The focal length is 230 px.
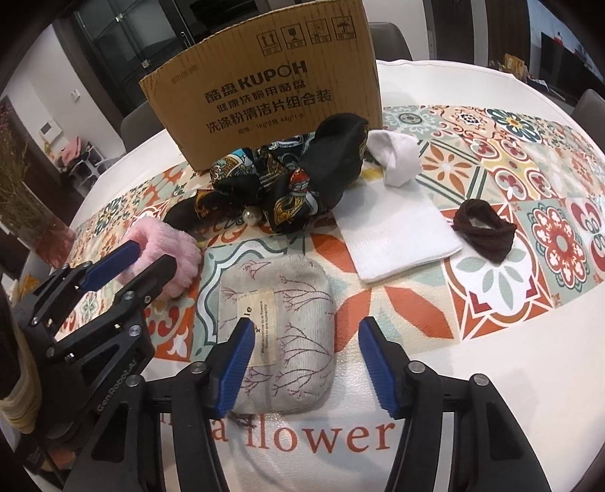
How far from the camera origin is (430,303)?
0.12 meters

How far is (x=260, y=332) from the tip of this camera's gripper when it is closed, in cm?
3.0

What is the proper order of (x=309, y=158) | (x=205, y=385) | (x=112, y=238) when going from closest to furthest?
(x=205, y=385), (x=309, y=158), (x=112, y=238)

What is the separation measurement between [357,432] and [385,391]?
0.06m

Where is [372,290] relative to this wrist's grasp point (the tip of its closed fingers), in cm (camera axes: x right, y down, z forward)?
(4.0, -1.8, 1.1)

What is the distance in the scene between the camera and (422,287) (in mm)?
132

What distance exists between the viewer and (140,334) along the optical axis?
8.2 cm

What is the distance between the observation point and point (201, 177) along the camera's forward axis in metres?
0.27

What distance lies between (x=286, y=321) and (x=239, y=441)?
8.9 centimetres

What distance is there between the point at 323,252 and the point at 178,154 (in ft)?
1.16

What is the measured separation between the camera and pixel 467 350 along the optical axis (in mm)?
105

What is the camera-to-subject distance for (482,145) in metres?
0.18

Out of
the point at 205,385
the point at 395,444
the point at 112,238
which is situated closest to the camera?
the point at 205,385

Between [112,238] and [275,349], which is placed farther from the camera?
[112,238]

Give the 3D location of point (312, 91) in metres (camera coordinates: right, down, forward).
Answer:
(0.005, -0.156, 0.174)

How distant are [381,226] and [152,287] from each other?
0.15 metres

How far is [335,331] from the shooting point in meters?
0.13

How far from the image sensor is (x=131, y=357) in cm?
7.4

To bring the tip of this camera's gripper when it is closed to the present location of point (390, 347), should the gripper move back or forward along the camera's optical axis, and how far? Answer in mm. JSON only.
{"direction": "back", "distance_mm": 42}

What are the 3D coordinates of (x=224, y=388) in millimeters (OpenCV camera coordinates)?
(-29, 46, 70)

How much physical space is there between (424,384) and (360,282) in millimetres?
87

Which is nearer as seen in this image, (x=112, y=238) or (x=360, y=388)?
(x=360, y=388)

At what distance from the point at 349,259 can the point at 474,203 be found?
10.1 centimetres

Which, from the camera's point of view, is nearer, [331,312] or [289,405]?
[289,405]

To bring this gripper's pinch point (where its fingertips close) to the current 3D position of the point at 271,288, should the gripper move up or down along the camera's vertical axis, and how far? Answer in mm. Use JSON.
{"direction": "up", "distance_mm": 19}

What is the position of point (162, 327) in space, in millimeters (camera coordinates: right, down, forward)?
(-124, 57, 167)

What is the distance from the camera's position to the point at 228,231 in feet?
0.65
